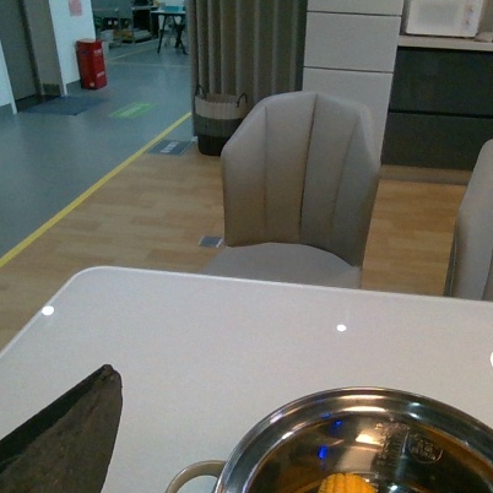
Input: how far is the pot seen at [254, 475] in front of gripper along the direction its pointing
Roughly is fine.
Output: ~16 cm.
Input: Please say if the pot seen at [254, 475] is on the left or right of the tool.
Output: Left.
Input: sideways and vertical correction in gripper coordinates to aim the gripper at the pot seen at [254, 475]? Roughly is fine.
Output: 2 cm left, 22 cm down.
